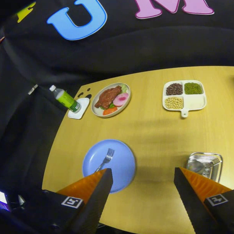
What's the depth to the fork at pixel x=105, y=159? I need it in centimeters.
The depth is 40.8 centimeters.
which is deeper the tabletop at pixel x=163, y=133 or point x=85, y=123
Point x=85, y=123 is more distant.
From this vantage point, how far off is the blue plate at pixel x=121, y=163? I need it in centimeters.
Approximately 37.4 centimeters.
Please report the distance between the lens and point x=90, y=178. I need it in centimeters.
Somewhere near 11.7 centimeters.
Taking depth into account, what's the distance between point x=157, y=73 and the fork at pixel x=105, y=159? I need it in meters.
It comes to 0.507 meters.
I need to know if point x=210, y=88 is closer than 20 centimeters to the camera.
No.
